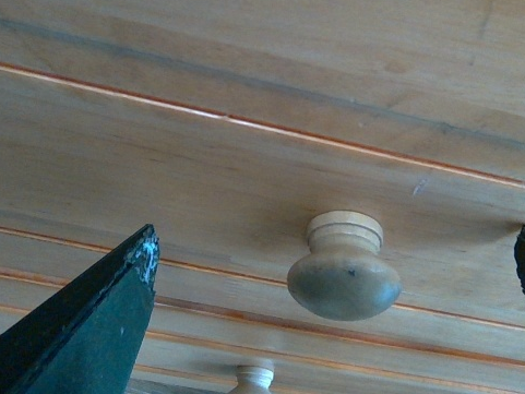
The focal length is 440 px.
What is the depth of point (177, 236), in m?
0.120
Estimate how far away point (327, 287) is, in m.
0.093
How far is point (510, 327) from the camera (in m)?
0.147
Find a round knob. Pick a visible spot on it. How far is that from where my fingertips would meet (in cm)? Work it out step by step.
Where the fingertips would meet: pixel (328, 235), depth: about 10.0 cm
Round knob: pixel (341, 282), depth: about 9.1 cm
Ahead = object depth - fingertip depth = 9.1 - 10.0 = -0.9 cm
Right of the fingertips: about 0.2 cm
Down from the fingertips: about 0.8 cm
Total distance = sqrt(ahead^2 + right^2 + down^2) = sqrt((-0.9)^2 + 0.2^2 + 0.8^2) = 1.2 cm
